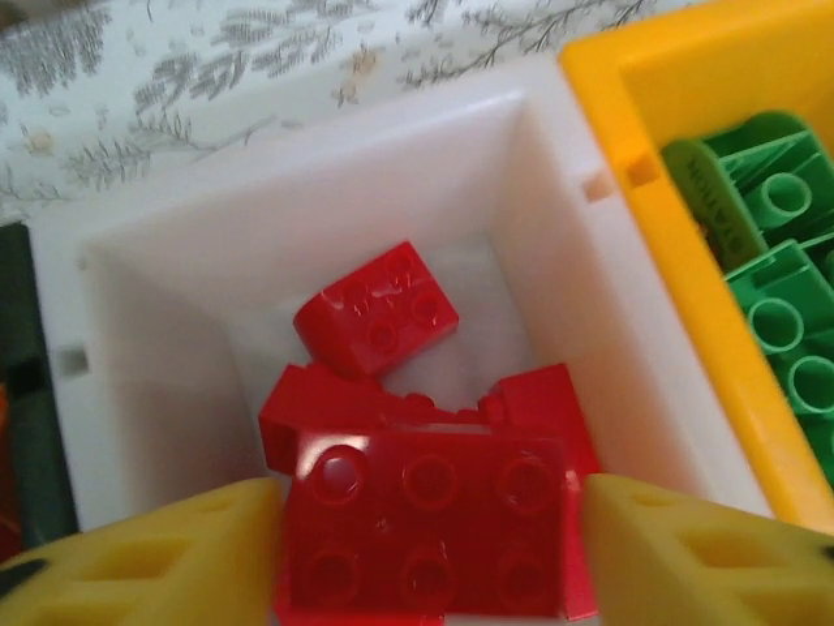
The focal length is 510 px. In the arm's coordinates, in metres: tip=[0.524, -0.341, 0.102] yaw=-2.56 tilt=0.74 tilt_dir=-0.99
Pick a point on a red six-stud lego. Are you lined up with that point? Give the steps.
Red six-stud lego: pixel (430, 530)
Spot straight below the gripper: (431, 499)
Offset right in the image ≈ 0.000 m
Offset up in the image ≈ -0.005 m
Image right, in the arm's axes = (cos(yaw), sin(yaw)) = (cos(-2.56), sin(-2.56)) = (-0.836, -0.549)
Image up, in the arm's axes = (-sin(yaw), cos(yaw)) = (0.549, -0.836)
Move = offset right × image right + offset up × image up = 0.000 × (-0.836, -0.549) + (-0.005) × (0.549, -0.836) = (-0.003, 0.004) m
Goal = tip + move = (0.524, -0.341) + (-0.003, 0.004) = (0.521, -0.337) m
Length of the move = √((-0.003)² + 0.004²) = 0.005 m
Lined up (within 0.02 m)? 0.005 < 0.02, so yes
